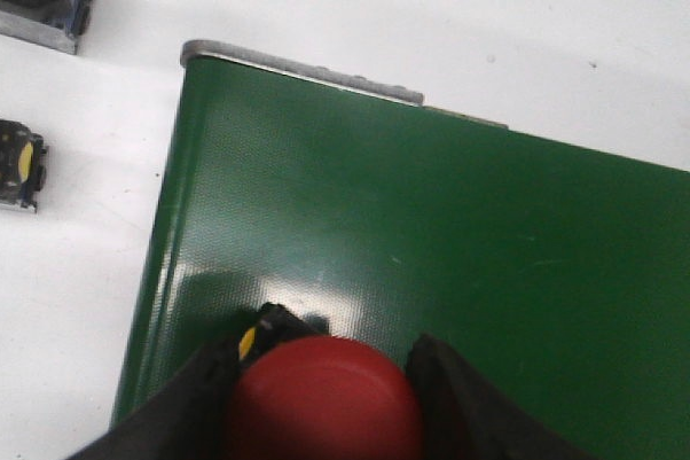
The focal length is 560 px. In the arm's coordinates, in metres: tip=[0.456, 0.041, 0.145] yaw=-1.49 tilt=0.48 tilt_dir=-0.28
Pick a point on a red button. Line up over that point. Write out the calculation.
Red button: pixel (321, 458)
Going straight down, the gripper lands at: (322, 412)
Error right in the image ≈ -0.002 m
Error up in the image ≈ -0.005 m
Image right, in the arm's axes = (cos(yaw), sin(yaw)) = (cos(-1.49), sin(-1.49)) = (0.081, -0.997)
Image up, in the arm's axes = (-sin(yaw), cos(yaw)) = (0.997, 0.081)
Move = error right × image right + error up × image up = -0.002 × (0.081, -0.997) + (-0.005) × (0.997, 0.081) = (-0.005, 0.002) m
Target = tip + move = (0.456, 0.041) + (-0.005, 0.002) = (0.451, 0.043) m
Distance to move = √((-0.005)² + 0.002²) = 0.005 m
Lined up already (within 0.02 m)? 0.005 < 0.02, so yes
